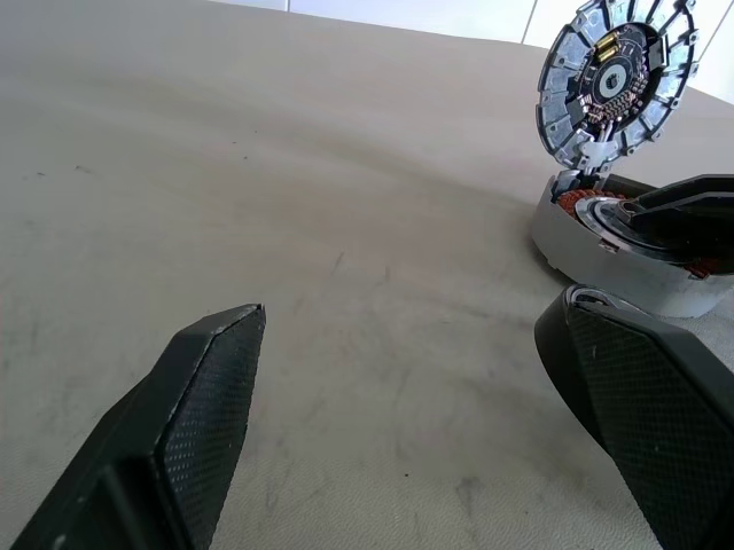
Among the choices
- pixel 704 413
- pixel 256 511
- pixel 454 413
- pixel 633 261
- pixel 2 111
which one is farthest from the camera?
pixel 2 111

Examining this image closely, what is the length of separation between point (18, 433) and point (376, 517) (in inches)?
3.69

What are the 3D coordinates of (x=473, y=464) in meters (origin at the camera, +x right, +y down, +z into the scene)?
(0.031, 0.053, 0.128)

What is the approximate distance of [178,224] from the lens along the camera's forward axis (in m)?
0.19

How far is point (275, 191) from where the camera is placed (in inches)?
9.02

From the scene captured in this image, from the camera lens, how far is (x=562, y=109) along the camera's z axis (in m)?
0.22

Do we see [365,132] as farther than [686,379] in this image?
Yes

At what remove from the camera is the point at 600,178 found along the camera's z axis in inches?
9.53

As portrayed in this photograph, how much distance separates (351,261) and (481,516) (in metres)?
0.11

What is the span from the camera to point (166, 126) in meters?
0.27

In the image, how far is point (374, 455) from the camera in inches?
4.95

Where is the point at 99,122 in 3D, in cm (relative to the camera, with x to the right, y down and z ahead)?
(-15.5, -9.2, 25.8)

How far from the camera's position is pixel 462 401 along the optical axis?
14.6 cm

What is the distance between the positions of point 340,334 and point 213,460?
0.09m

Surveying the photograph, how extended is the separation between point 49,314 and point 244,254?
70 mm

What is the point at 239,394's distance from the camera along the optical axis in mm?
88

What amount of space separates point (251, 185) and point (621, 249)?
6.85 inches

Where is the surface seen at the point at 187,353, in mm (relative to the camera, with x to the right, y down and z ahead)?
(-29, 12, 73)

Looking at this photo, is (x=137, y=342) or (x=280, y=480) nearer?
(x=280, y=480)

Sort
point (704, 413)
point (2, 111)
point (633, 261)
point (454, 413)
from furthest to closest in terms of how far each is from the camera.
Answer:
point (2, 111) → point (633, 261) → point (454, 413) → point (704, 413)

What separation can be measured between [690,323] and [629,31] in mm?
138

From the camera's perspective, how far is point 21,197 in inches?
7.49

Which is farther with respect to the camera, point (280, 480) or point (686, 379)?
point (280, 480)
